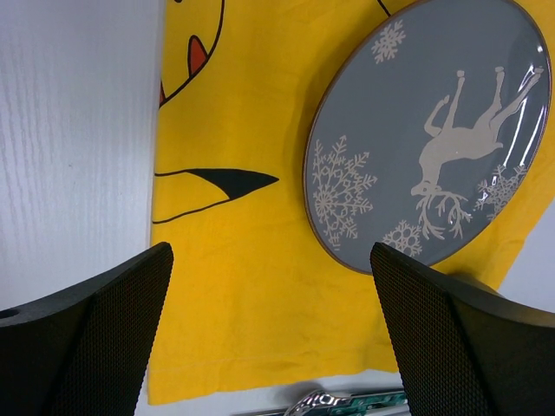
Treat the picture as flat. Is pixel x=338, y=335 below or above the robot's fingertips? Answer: Below
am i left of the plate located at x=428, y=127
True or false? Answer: True
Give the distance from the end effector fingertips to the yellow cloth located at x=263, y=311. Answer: 15.6 centimetres
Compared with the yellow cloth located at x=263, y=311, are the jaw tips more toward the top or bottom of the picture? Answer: Top
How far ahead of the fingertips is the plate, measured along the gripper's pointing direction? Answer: 12.7 centimetres
